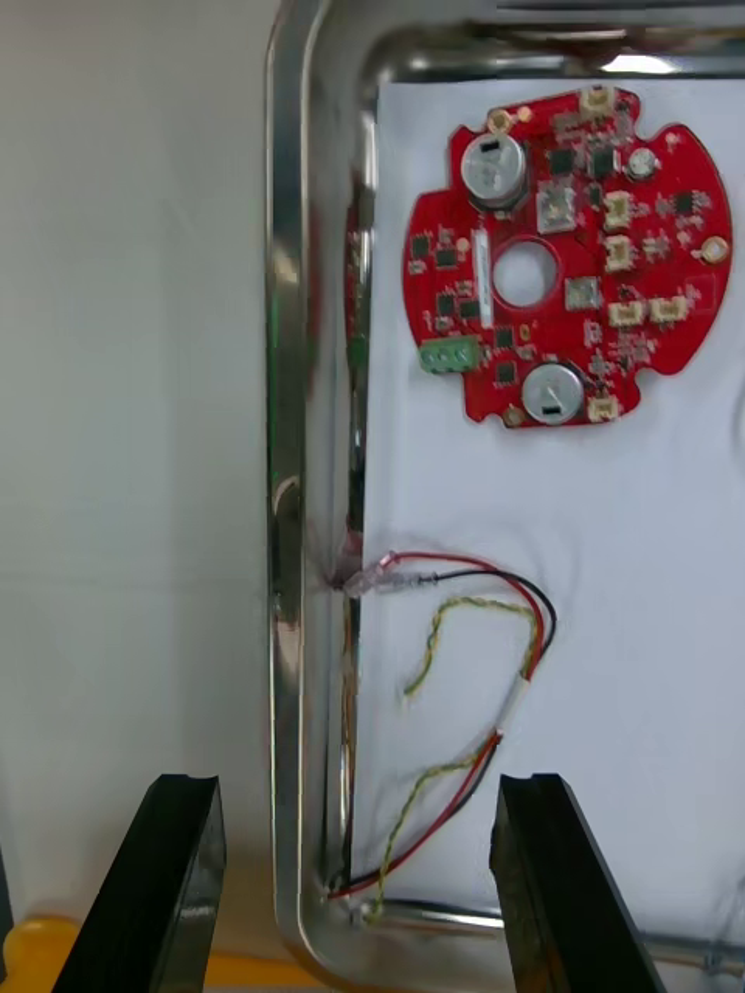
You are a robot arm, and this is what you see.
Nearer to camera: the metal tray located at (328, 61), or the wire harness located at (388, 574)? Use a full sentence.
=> Between the metal tray located at (328, 61) and the wire harness located at (388, 574), the lens is nearest to the metal tray.
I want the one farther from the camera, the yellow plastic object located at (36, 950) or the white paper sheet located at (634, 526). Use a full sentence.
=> In terms of distance to the camera, between the yellow plastic object located at (36, 950) and the white paper sheet located at (634, 526) the larger belongs to the yellow plastic object.
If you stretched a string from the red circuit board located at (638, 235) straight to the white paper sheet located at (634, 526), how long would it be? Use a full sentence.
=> Going straight from the red circuit board located at (638, 235) to the white paper sheet located at (634, 526) covers 3.5 inches.
